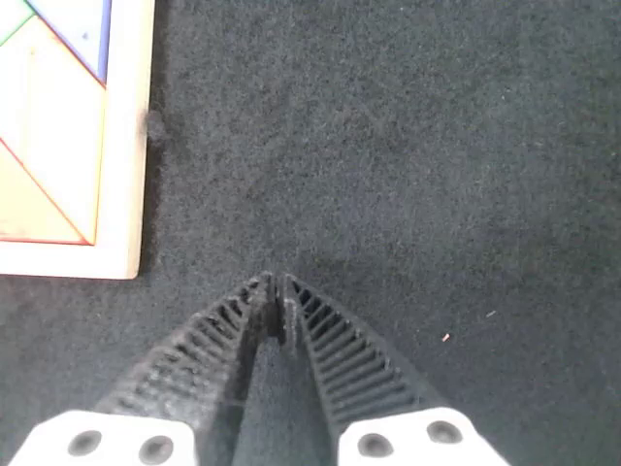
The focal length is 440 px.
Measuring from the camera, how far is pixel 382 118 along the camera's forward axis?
139mm

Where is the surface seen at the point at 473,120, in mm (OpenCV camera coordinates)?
(52, -33, 137)

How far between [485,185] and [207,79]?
9.5 centimetres

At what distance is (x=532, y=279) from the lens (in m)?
0.132

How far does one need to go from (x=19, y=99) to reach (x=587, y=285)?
189 millimetres

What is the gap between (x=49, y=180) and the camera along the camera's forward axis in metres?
0.144

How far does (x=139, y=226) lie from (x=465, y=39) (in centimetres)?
11.9

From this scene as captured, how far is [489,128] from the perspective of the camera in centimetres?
13.6

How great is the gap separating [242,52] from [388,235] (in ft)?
0.248

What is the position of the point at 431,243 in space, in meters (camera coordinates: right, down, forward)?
(0.039, 0.005, 0.135)

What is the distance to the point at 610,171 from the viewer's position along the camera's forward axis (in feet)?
0.432

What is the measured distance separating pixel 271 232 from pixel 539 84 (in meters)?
0.094

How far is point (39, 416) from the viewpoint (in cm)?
14.0

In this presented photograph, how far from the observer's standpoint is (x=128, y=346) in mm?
140

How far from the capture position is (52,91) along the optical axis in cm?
14.6

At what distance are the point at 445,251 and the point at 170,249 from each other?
86 mm

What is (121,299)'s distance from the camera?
14.1 centimetres

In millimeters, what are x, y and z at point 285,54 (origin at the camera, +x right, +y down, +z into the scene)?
(-6, -55, 143)
